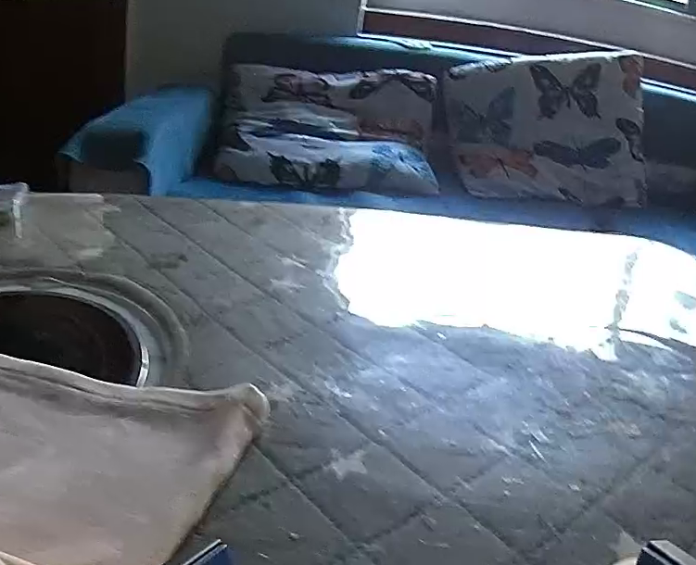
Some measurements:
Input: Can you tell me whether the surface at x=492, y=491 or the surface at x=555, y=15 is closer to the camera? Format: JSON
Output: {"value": "surface at x=492, y=491"}
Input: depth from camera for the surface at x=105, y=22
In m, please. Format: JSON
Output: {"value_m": 2.318}
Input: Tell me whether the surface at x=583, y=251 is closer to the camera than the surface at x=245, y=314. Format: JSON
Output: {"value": false}
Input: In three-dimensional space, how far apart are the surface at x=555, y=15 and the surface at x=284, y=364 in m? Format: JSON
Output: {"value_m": 2.605}
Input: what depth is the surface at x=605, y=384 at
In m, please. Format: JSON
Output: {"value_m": 0.418}
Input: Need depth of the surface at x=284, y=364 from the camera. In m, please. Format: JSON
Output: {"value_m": 0.417}
